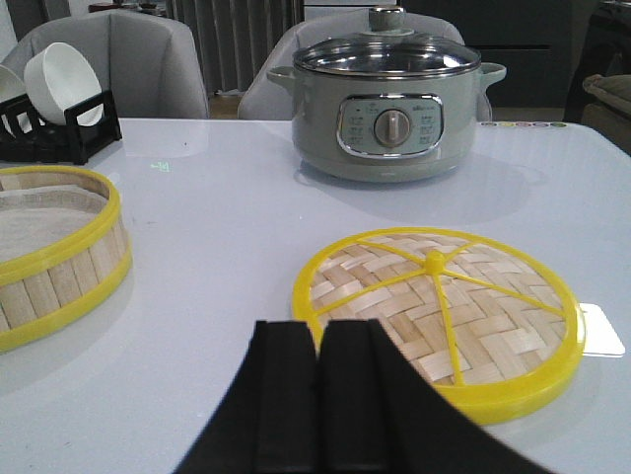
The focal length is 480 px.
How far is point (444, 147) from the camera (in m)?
0.574
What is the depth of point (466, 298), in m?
0.351
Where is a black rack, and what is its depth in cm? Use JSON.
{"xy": [71, 142], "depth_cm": 66.8}
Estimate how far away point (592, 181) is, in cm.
61.8
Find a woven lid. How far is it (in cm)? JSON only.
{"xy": [483, 320], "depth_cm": 33.5}
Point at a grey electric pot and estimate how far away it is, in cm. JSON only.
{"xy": [386, 94], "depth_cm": 53.4}
